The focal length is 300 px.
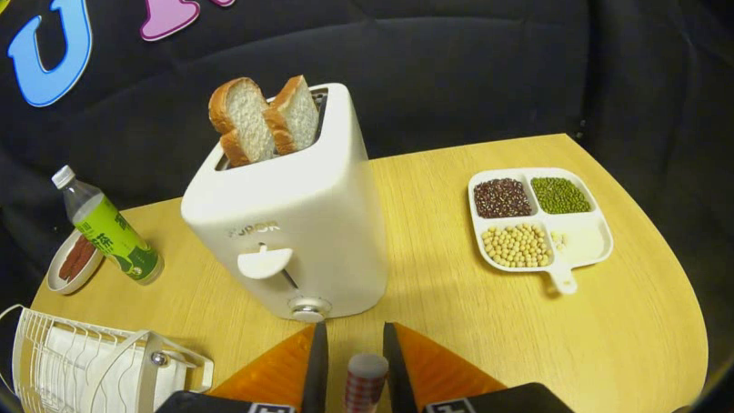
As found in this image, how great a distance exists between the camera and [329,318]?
0.251m

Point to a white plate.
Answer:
(79, 392)

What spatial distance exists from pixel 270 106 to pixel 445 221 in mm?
225

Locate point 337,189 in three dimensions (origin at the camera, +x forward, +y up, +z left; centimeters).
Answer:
(16.1, 1.1, 1.6)

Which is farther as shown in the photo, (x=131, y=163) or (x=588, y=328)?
(x=131, y=163)

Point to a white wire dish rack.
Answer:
(29, 342)

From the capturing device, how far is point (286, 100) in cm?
20.7

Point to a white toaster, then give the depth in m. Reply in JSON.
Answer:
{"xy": [297, 224], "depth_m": 0.160}

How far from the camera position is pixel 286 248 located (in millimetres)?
169

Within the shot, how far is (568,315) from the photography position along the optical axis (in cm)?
20.3

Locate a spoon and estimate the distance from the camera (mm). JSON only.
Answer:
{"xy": [362, 402], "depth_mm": 88}

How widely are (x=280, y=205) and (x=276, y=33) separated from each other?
1.271 ft

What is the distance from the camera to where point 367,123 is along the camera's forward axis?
51.3 cm

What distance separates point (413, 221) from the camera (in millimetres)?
332

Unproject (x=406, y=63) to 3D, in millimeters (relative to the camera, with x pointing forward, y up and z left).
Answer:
(443, 274, -68)

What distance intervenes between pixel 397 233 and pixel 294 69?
1.101 ft

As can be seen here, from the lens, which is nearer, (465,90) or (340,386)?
(340,386)

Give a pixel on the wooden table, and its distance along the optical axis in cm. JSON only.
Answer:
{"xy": [584, 342], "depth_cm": 17.7}

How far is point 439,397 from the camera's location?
3.03 inches

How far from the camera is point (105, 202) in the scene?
253 mm

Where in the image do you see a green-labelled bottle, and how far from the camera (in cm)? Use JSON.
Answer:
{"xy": [111, 230], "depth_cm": 25.7}

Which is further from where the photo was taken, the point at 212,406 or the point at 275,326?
the point at 275,326

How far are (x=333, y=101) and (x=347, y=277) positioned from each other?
16.7cm
